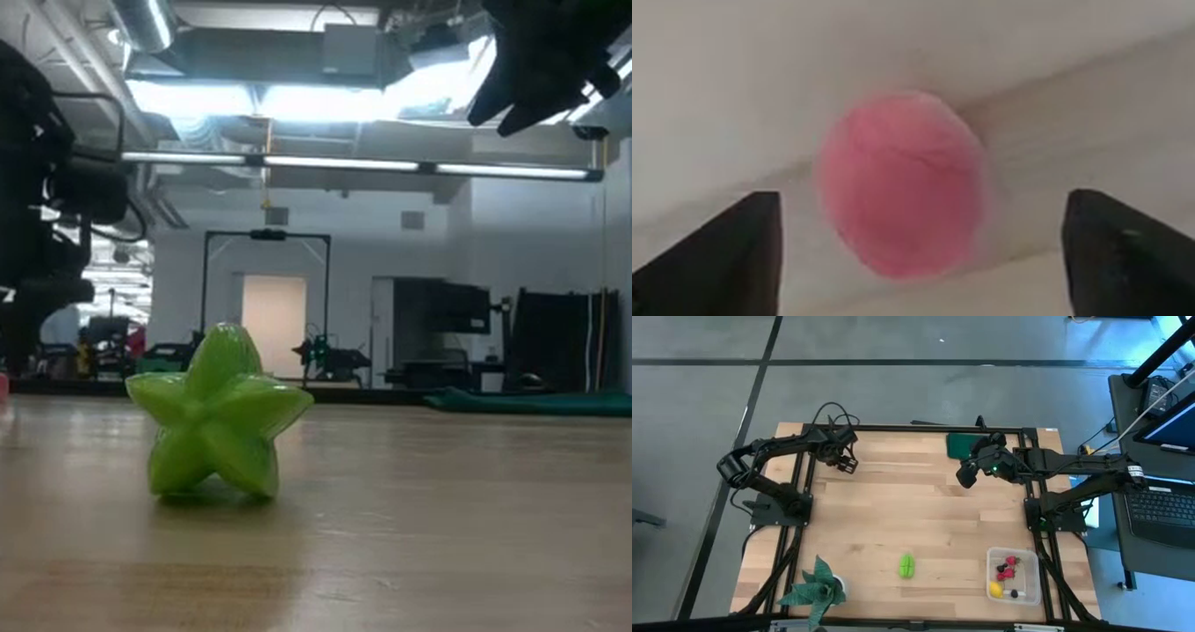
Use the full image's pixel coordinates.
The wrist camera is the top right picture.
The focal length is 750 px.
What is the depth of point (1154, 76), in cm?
13.4
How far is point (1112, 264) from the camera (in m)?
0.079
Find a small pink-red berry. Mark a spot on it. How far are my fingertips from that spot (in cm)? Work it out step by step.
Where the fingertips would meet: pixel (906, 229), depth ≈ 11.0 cm
Small pink-red berry: pixel (900, 183), depth ≈ 12.6 cm
Ahead = object depth - fingertip depth = 12.6 - 11.0 = 1.6 cm
Right of the fingertips ≈ 0.1 cm
Down from the fingertips ≈ -0.5 cm
Total distance = sqrt(ahead^2 + right^2 + down^2) = sqrt(1.6^2 + 0.1^2 + (-0.5)^2) = 1.7 cm
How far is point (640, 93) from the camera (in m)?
0.156
